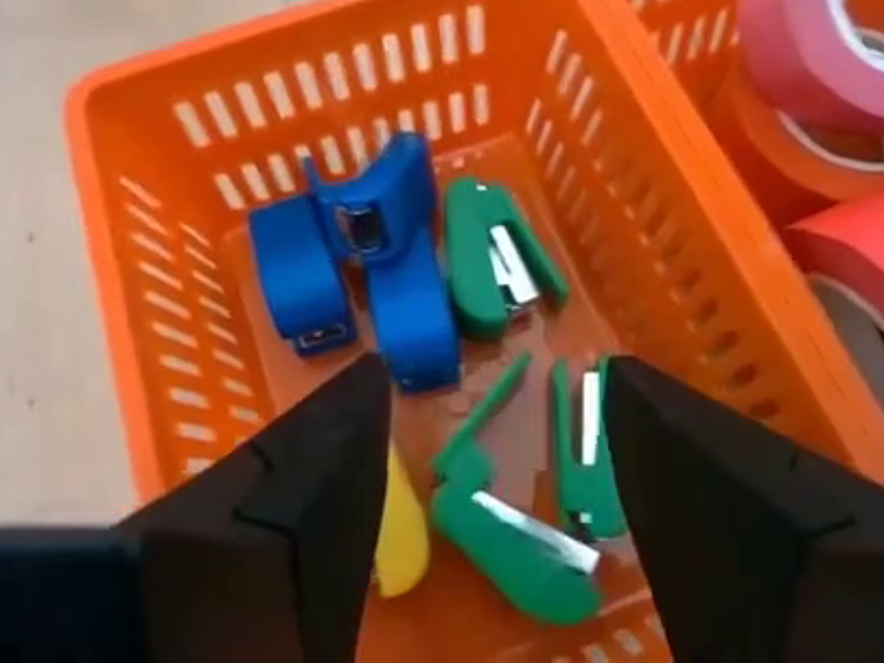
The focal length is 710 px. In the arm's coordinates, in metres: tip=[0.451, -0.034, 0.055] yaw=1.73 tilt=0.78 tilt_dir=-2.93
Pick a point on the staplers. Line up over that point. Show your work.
Staplers: pixel (414, 320)
Where the gripper would land: (497, 460)
Offset right in the picture ≈ -0.019 m
Offset up in the picture ≈ 0.028 m
Picture right, in the arm's axes = (cos(yaw), sin(yaw)) = (cos(1.73), sin(1.73)) = (-0.159, 0.987)
Picture up, in the arm's axes = (-sin(yaw), cos(yaw)) = (-0.987, -0.159)
Move = offset right × picture right + offset up × picture up = -0.019 × (-0.159, 0.987) + 0.028 × (-0.987, -0.159) = (-0.025, -0.023) m
Goal = tip + move = (0.451, -0.034) + (-0.025, -0.023) = (0.426, -0.057) m
Distance to move = √((-0.025)² + (-0.023)²) = 0.034 m
Lined up to begin with (within 0.02 m)? 0.034 ≥ 0.02, so no
